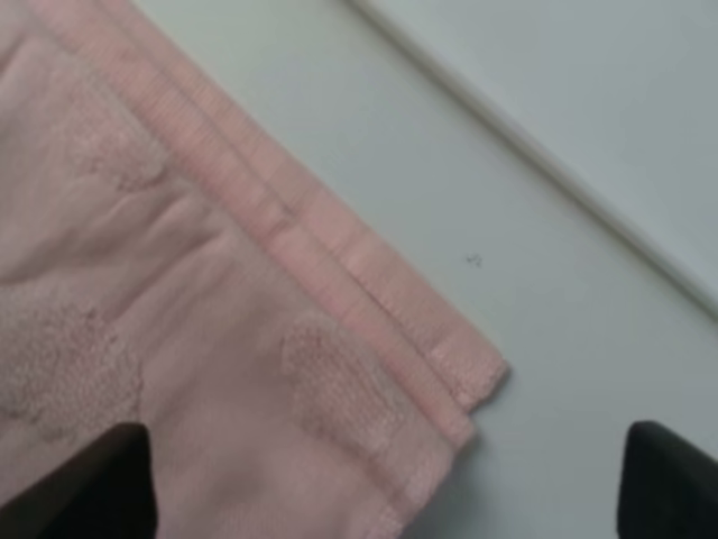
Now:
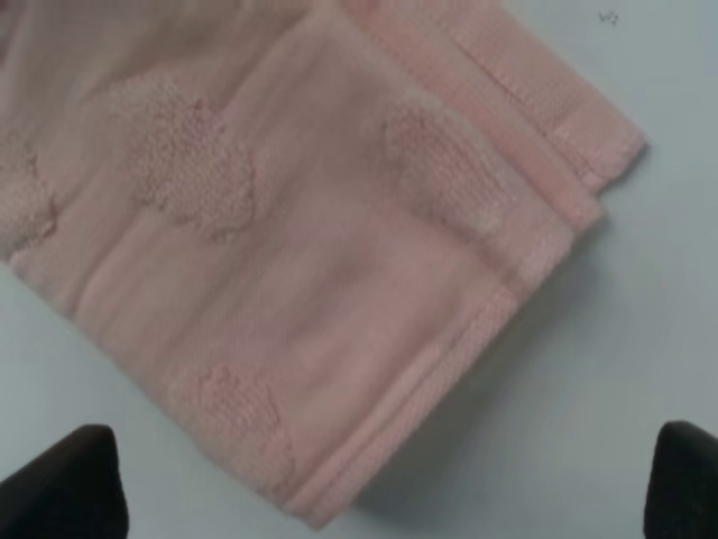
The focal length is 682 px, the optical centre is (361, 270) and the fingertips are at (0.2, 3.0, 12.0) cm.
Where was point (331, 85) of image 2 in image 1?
[233, 302]
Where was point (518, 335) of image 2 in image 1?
out of view
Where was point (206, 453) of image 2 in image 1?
out of view
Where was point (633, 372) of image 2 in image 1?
out of view
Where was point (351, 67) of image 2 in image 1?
[254, 286]
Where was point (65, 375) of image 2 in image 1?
out of view
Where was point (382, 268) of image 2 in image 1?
[269, 485]
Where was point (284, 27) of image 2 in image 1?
[192, 246]
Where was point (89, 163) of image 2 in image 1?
out of view
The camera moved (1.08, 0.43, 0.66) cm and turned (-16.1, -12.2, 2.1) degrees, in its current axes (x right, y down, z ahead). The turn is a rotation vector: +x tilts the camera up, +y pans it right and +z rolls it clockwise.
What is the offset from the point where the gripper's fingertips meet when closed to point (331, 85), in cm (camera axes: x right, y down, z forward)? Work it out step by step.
In image 1: (233, 302)
Lens distortion: small
With the camera's turn undone = (233, 302) rotated by (16.1, 12.2, -2.1) degrees = (377, 110)
Disparity in x = 377 - 331 = 46 px
Pixels from centre = 377 - 361 = 16 px
Depth = (focal length × move right - pixels from centre × move ahead) / disparity = (682 × 1.08 - 16 × 0.66) / 46 = (736.56 - 10.56) / 46 = 726 / 46 = 15.8 cm
Right of the camera = (x - centre x) × depth / focal length = (331 - 361) × 15.8 / 682 = -0.7 cm
Down from the camera = (y - centre y) × depth / focal length = (85 - 270) × 15.8 / 682 = -4.3 cm
Offset = (right, down, depth) - fingertips = (-0.7, -4.3, 15.8) - (0.2, 3.0, 12.0) = (-0.9, -7.3, 3.8) cm
Between the fingers? no
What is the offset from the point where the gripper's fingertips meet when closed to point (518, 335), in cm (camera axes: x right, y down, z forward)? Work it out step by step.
In image 1: out of view, so can't triangulate
Estimated depth ≈ 19.0 cm
Right of the camera = (x - centre x) × depth / focal length = (518 - 361) × 19.0 / 682 = 4.4 cm
Down from the camera = (y - centre y) × depth / focal length = (335 - 270) × 19.0 / 682 = 1.8 cm
Offset = (right, down, depth) - fingertips = (4.4, 1.8, 19.0) - (0.2, 3.0, 12.0) = (4.2, -1.2, 7.0) cm
Between the fingers? no
